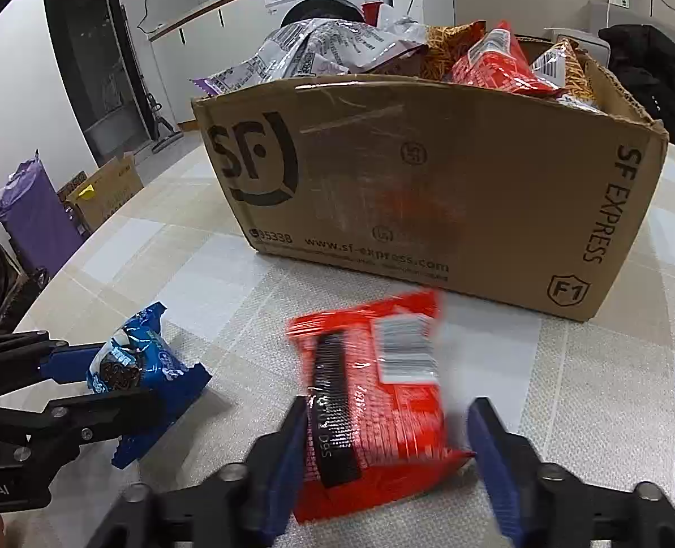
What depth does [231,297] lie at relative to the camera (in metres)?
0.206

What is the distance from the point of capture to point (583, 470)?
0.094m

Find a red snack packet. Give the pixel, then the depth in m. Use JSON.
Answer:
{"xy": [375, 410], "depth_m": 0.110}

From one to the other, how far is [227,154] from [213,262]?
92mm

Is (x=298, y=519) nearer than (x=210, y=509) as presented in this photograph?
No

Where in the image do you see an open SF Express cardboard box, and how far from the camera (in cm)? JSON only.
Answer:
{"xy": [431, 183], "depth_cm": 12.9}

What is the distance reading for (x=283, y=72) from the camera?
0.152m

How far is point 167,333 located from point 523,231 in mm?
202

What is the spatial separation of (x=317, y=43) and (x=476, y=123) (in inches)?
3.87

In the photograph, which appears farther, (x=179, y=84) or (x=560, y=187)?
(x=179, y=84)

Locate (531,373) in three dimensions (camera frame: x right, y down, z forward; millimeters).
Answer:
(85, 43, 131)

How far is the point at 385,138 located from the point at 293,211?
0.229 feet

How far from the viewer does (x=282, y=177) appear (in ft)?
0.536

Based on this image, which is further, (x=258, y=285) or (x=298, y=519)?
(x=258, y=285)

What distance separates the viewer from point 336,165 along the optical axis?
5.69 inches

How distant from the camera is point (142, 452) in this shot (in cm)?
12.2

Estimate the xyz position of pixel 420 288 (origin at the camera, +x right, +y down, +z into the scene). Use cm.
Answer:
(4.3, 0.7, 17.9)

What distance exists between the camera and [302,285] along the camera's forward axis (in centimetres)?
19.9

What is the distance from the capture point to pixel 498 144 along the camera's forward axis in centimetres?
10.4
